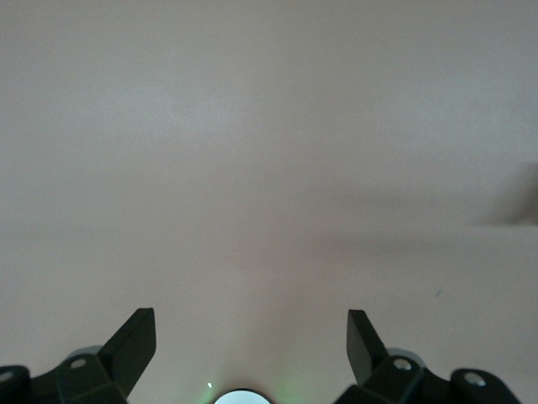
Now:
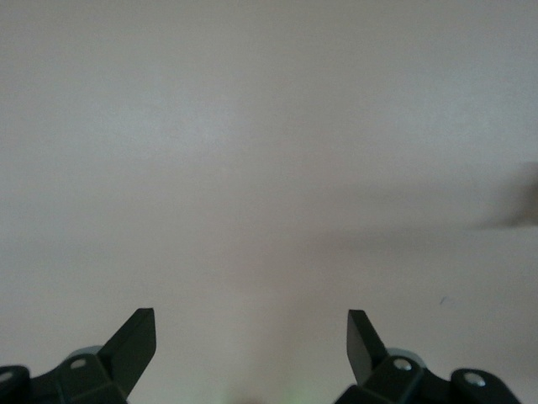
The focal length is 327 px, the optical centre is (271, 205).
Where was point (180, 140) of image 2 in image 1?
[189, 122]
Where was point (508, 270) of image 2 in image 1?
[506, 268]
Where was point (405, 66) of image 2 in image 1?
[416, 60]
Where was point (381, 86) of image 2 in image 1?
[391, 79]
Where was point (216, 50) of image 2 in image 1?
[229, 35]
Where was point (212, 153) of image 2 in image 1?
[220, 137]
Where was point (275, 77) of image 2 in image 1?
[286, 64]
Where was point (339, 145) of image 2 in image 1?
[346, 135]
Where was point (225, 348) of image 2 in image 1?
[223, 332]
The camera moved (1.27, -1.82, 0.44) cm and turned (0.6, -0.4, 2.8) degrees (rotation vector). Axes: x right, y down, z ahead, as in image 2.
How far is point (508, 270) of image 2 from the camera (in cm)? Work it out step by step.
Same point in image 1: (506, 268)
Lens distortion: small
With the camera's turn undone = (506, 268) rotated by (-0.6, 0.4, -2.8) degrees = (513, 260)
Parallax in y = 260 − 270 = -10 px
Pixels from centre = 260 − 205 = 55 px
Depth = (focal length × move down − pixels from centre × move ahead) ÷ parallax = (327 × (-1.82) − 55 × 0.44) ÷ (-10) = (-595.14 − 24.2) ÷ (-10) = -619.34 ÷ (-10) = 61.9 cm
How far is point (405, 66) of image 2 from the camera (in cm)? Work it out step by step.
Same point in image 1: (416, 60)
Lens distortion: small
With the camera's turn undone = (416, 60) rotated by (-0.6, 0.4, -2.8) degrees = (411, 57)
Parallax in y = 57 − 66 = -9 px, too small to triangulate
Depth by eye ≈ 56.8 cm
